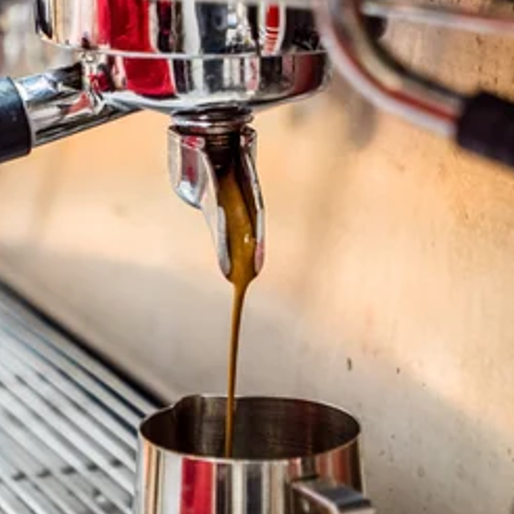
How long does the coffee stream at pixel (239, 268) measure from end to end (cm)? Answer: 8.2
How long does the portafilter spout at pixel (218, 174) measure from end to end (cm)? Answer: 4.7
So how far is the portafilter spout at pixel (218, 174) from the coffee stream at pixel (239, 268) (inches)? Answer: 1.2
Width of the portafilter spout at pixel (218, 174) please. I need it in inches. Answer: 0.9
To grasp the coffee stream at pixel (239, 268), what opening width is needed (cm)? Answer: 0.7
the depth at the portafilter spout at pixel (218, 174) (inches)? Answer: 29.5
